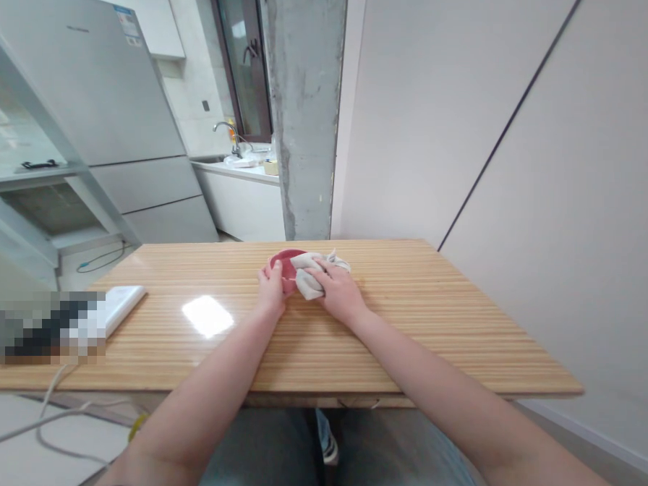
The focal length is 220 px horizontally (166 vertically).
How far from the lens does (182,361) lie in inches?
12.82

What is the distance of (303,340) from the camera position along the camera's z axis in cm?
36.9

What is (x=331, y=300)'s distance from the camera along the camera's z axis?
0.38 m

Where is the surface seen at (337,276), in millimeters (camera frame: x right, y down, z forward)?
(21, 77, 390)

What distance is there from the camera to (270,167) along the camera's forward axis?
1057 mm

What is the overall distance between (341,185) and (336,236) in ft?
0.89

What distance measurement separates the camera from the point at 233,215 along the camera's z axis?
165.8 centimetres

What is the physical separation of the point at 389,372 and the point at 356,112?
30.20 inches

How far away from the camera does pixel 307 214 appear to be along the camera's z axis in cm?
91.1

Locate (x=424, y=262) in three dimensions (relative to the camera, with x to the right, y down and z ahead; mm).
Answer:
(244, 63, 597)

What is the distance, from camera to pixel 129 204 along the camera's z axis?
120.7 centimetres

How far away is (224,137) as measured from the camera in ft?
6.32

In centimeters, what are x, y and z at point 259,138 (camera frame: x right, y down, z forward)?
(-57.6, -122.8, 193.1)

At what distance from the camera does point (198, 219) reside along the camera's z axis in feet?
5.09

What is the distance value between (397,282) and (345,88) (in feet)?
2.18

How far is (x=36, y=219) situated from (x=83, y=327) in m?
2.17

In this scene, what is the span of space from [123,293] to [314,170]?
0.69 meters
